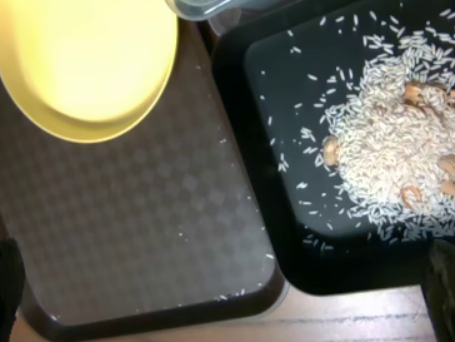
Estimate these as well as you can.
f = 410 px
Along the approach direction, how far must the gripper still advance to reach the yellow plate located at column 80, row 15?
275 mm.
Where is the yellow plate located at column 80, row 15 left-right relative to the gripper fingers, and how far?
117 mm left.
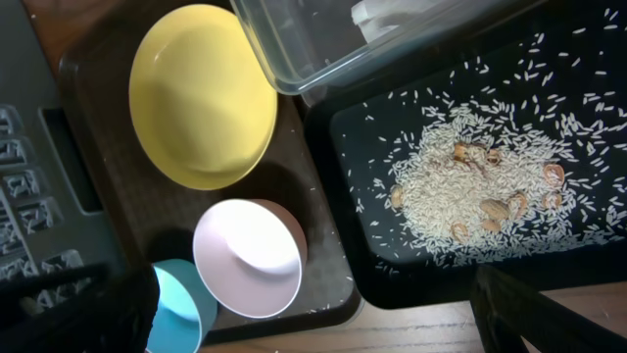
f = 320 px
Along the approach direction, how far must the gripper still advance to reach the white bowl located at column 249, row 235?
217 mm.
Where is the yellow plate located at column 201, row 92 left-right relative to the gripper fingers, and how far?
120 mm left.
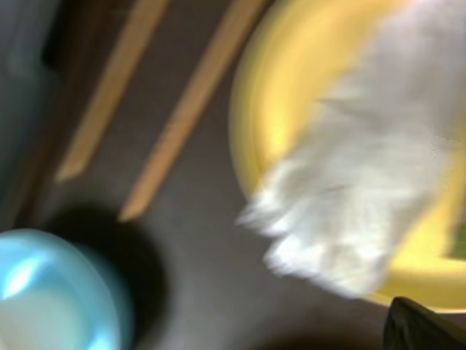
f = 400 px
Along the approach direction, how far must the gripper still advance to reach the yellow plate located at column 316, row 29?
161 mm.
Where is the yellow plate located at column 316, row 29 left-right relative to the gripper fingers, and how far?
72 mm right.
